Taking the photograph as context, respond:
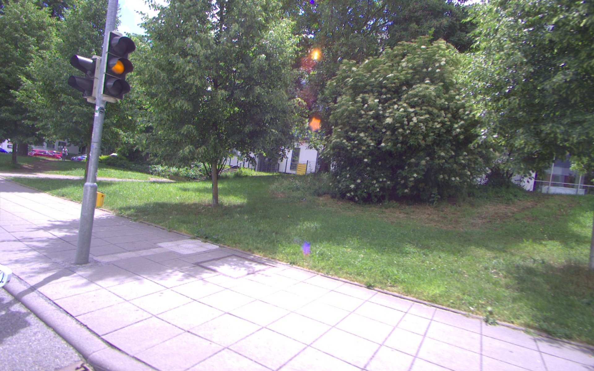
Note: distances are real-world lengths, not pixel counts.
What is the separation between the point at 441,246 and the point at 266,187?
10.5 metres

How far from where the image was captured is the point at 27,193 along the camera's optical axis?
10460mm

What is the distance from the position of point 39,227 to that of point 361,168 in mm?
9269

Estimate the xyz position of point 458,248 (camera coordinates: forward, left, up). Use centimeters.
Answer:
(667, -350, -115)

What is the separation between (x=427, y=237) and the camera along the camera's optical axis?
24.2ft

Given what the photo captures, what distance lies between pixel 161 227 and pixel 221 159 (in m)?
2.27

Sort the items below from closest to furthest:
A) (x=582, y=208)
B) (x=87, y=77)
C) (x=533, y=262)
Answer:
(x=87, y=77), (x=533, y=262), (x=582, y=208)

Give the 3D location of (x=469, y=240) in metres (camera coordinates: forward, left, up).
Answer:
(7.55, -4.24, -1.11)

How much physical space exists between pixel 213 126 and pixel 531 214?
10784 millimetres

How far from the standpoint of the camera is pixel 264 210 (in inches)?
388

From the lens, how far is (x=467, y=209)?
34.7ft

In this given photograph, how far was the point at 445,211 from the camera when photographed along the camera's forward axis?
10.7 m

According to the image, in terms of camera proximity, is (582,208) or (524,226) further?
(582,208)

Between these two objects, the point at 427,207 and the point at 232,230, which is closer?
the point at 232,230

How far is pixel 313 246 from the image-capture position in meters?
6.24

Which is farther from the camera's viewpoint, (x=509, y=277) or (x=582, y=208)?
(x=582, y=208)

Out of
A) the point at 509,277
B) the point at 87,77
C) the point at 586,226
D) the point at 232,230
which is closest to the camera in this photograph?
the point at 87,77

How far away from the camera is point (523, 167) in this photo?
465 centimetres

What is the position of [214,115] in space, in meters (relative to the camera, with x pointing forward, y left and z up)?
(8.51, 2.35, 2.10)

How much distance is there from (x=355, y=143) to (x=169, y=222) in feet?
22.1

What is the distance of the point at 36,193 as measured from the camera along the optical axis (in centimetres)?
1060

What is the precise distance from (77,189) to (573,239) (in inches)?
619

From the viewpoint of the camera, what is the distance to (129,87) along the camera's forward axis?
13.6 feet
